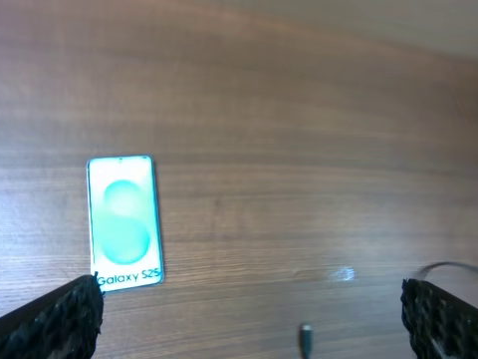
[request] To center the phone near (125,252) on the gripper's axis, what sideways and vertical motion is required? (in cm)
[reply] It's 14.6 cm to the left and 15.6 cm down in the gripper's frame.
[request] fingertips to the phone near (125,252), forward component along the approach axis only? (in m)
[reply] 0.213 m more.
